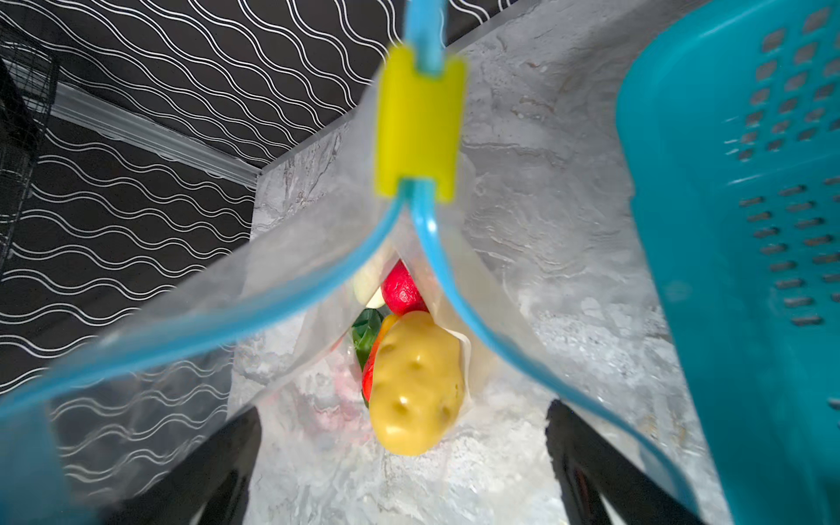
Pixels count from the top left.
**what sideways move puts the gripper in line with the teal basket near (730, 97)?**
right 143 millimetres

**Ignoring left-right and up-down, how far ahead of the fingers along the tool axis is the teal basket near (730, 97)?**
about 78 millimetres

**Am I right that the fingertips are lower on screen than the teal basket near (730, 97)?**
yes

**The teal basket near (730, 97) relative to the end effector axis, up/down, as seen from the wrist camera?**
up 87 millimetres

